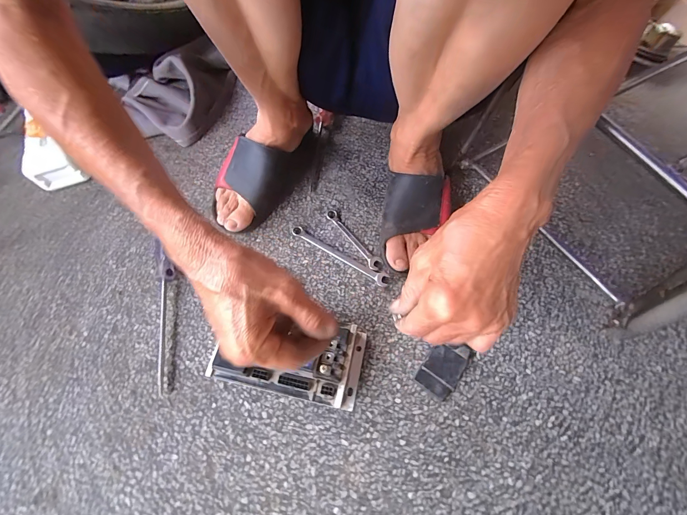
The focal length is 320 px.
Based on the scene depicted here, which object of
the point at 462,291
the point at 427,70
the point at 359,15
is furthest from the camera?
the point at 359,15

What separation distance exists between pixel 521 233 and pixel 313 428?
29.4 centimetres

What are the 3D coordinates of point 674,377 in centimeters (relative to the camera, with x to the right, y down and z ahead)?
(38.2, 13.8, 37.4)

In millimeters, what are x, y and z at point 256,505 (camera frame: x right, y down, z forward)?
(-89, 254, 331)

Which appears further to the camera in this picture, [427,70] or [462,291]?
[427,70]

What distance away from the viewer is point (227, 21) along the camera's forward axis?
0.277 m

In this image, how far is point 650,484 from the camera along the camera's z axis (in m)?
0.329

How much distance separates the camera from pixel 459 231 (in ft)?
0.743

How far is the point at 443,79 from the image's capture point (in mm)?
279

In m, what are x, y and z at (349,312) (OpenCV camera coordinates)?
(0.008, 0.071, 0.419)

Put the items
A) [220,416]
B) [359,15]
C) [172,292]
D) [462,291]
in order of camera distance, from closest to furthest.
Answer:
1. [462,291]
2. [359,15]
3. [220,416]
4. [172,292]

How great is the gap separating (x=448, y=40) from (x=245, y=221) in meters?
0.318

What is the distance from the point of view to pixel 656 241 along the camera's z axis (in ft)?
1.502

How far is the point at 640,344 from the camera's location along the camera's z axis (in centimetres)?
39.4

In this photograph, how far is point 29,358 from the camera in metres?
0.405

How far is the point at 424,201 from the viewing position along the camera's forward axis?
416 millimetres

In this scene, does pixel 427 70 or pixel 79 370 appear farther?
pixel 79 370

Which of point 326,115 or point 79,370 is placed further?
point 326,115

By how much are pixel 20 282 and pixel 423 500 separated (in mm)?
584

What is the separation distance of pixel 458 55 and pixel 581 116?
3.91 inches

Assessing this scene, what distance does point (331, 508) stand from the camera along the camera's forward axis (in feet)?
1.079

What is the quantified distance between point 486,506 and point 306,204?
1.388 ft

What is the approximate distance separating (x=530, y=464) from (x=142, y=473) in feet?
1.345
